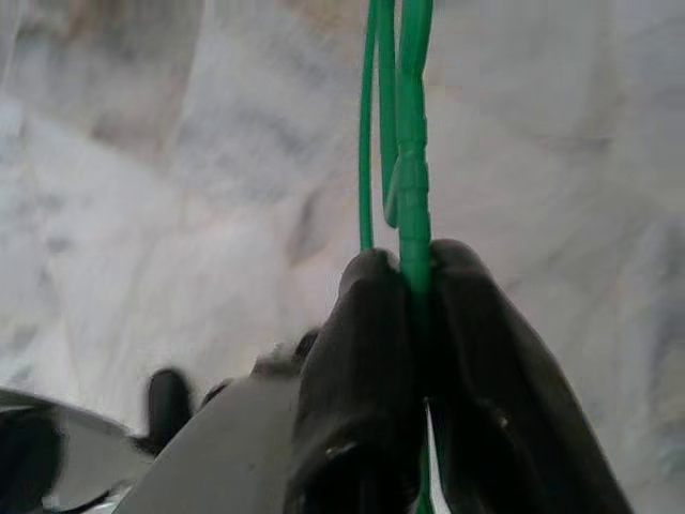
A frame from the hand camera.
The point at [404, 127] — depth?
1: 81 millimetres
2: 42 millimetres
1
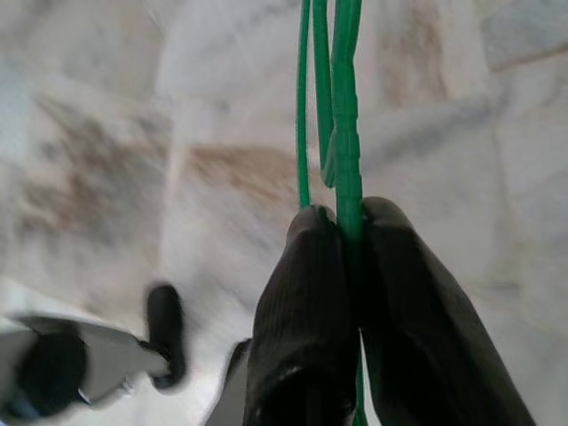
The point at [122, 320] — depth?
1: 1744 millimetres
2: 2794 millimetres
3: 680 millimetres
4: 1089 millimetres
3
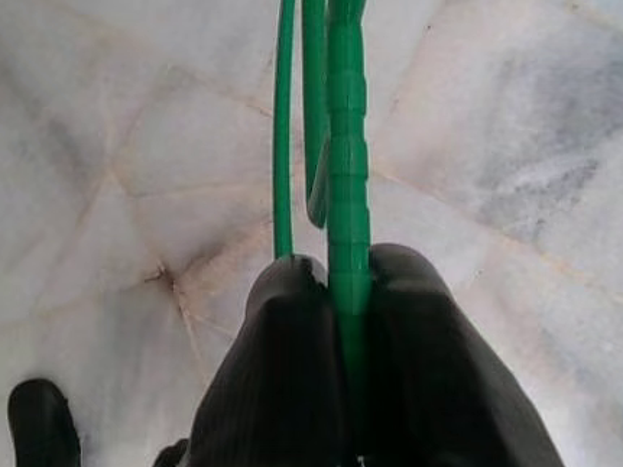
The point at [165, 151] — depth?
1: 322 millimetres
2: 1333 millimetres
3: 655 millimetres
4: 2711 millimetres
3
